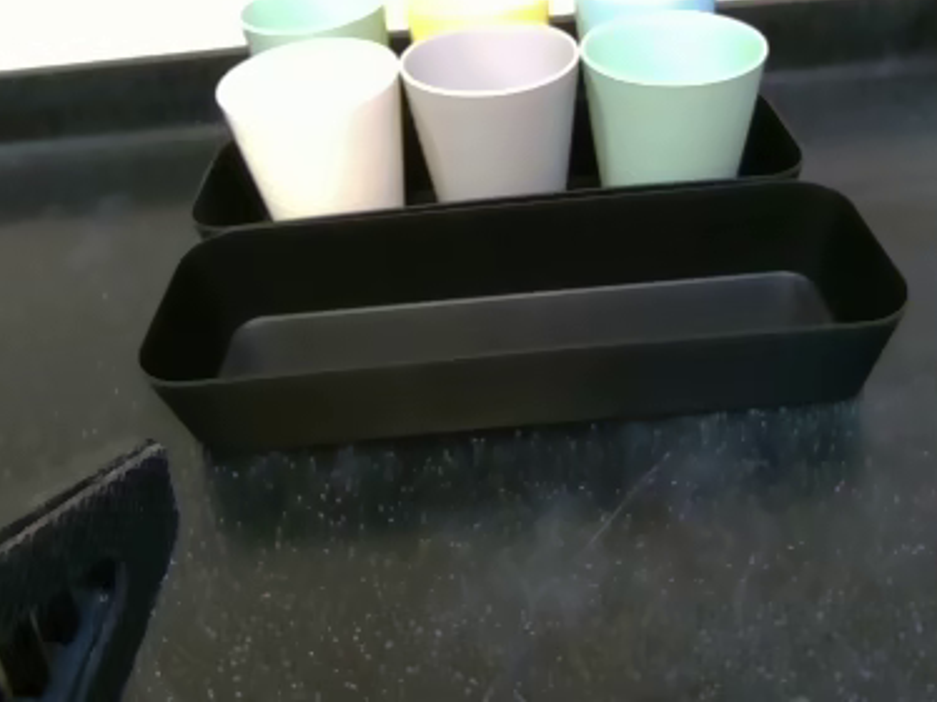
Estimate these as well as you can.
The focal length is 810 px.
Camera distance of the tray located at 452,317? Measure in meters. 0.346
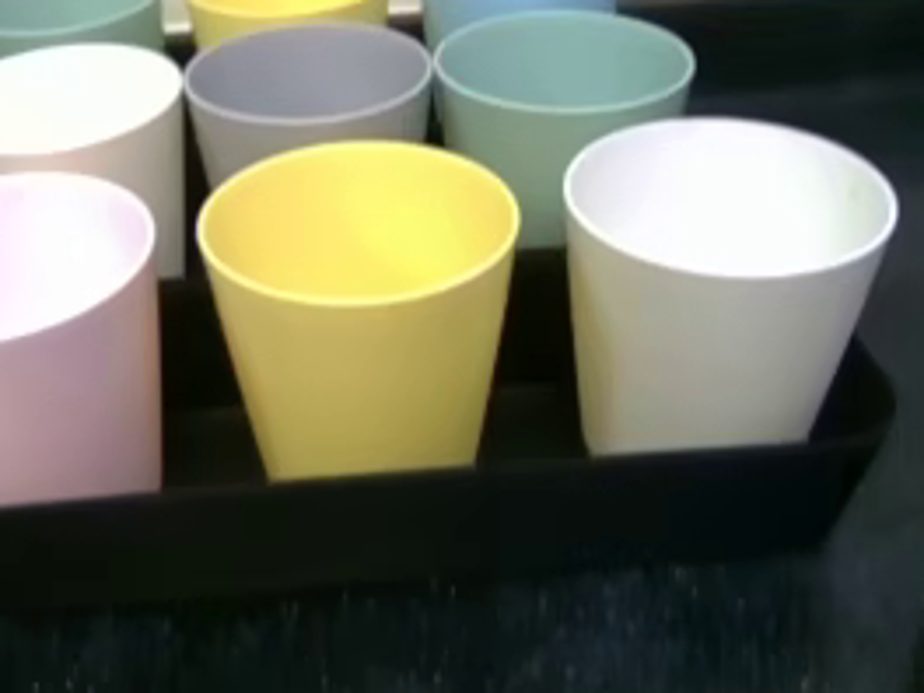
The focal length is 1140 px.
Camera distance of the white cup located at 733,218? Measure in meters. 0.299
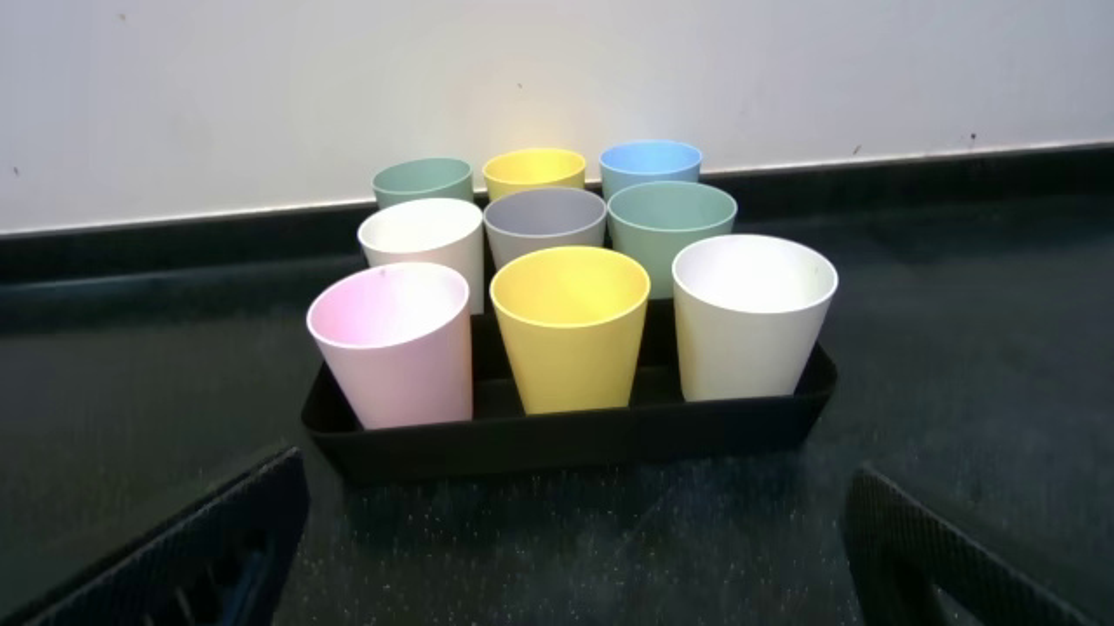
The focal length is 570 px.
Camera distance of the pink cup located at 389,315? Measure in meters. 0.301
